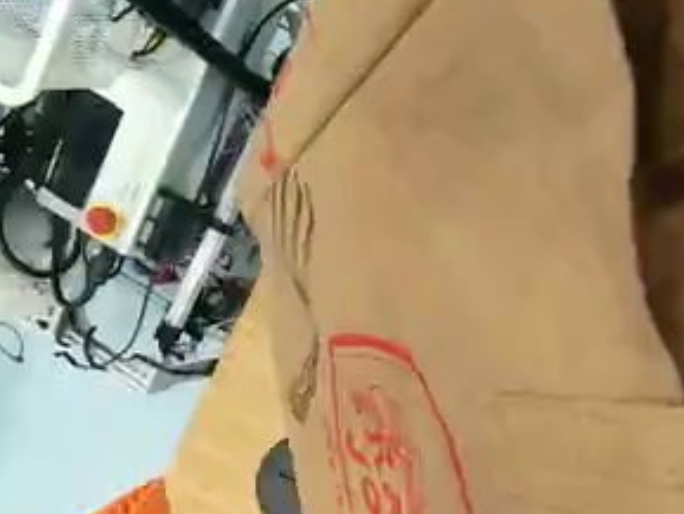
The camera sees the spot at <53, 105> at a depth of 0.713 m.
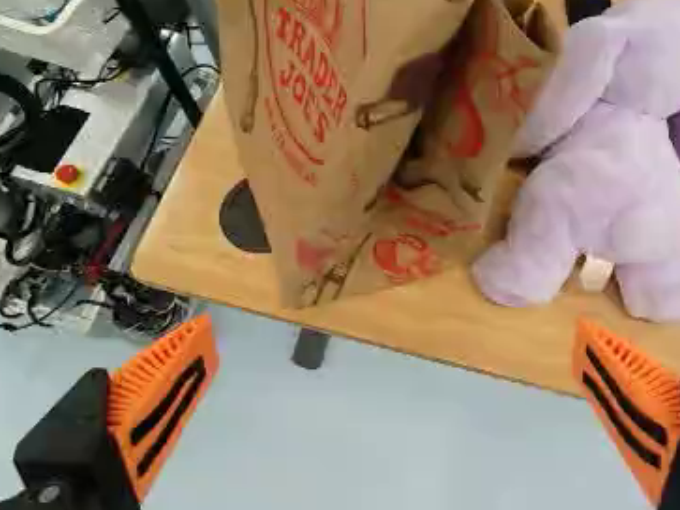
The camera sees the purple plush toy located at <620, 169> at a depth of 0.343 m.
